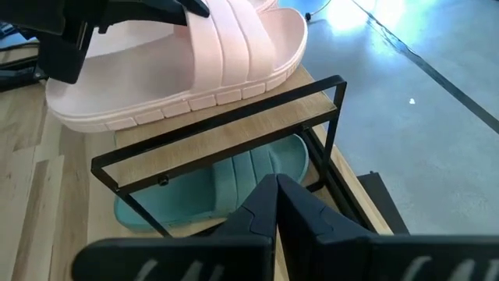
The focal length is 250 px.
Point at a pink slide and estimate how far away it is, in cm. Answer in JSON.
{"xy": [228, 57], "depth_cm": 19.3}
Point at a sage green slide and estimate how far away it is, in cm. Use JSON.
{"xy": [205, 193], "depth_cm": 32.1}
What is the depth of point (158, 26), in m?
0.274
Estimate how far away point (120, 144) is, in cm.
20.9
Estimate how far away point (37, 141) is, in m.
0.431
